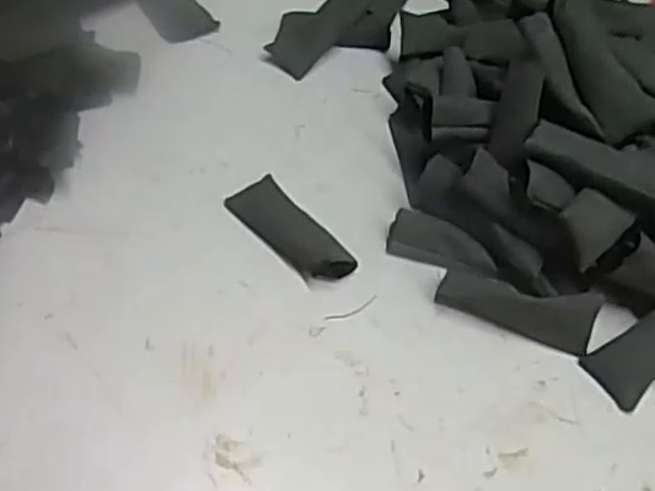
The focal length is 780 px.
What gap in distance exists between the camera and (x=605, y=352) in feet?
1.74

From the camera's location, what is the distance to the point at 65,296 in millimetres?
505

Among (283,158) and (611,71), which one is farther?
(283,158)

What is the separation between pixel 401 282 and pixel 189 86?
260 millimetres

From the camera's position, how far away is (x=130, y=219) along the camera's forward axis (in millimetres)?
561

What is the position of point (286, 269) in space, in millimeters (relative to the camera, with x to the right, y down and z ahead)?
(-29, 17, 548)

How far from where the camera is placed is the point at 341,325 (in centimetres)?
52.5

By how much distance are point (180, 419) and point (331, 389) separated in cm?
9.5

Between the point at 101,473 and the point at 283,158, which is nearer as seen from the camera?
the point at 101,473

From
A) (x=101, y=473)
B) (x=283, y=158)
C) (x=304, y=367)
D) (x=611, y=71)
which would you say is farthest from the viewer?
(x=283, y=158)

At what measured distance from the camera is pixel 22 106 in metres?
0.53

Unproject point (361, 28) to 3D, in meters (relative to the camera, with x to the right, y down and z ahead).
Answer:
(0.032, -0.201, 0.723)

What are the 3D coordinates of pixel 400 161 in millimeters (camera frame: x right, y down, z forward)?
(59, -68, 635)

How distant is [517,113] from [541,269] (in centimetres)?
11.1

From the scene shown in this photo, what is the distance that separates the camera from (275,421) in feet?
1.54

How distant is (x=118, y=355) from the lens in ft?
1.59

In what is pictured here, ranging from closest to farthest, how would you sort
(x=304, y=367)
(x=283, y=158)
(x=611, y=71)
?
1. (x=304, y=367)
2. (x=611, y=71)
3. (x=283, y=158)

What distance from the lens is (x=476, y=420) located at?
1.615ft

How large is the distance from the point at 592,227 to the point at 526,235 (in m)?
0.04

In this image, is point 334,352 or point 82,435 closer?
point 82,435

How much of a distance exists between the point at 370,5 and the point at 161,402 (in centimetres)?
44.3

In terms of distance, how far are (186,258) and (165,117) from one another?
149 millimetres

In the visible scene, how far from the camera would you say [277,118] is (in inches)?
25.63
